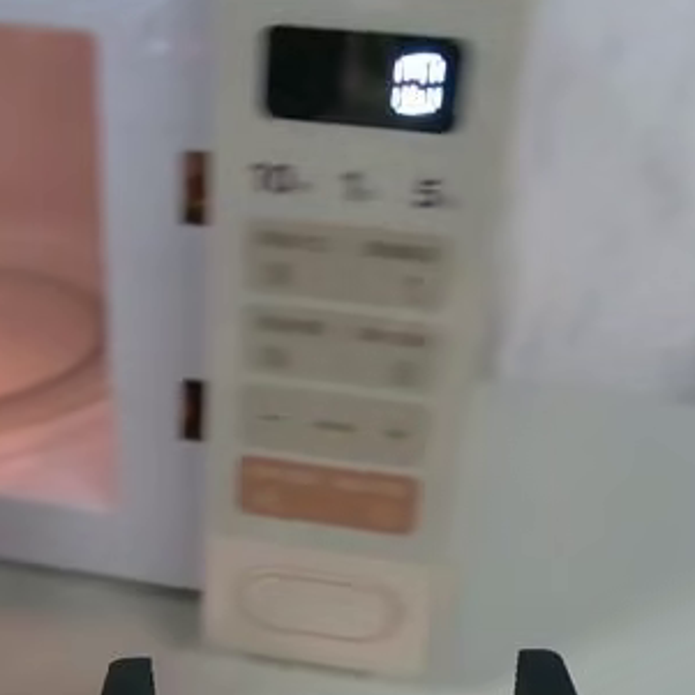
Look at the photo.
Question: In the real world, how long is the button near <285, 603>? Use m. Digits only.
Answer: 0.06

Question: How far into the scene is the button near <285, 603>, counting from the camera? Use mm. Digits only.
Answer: 316

